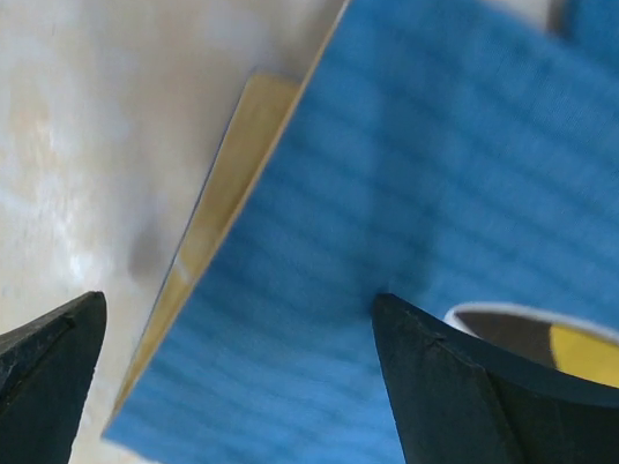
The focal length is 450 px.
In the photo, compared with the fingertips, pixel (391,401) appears lower.
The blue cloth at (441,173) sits 7.2 centimetres from the gripper's fingertips.
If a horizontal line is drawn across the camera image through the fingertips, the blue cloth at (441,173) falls above it.
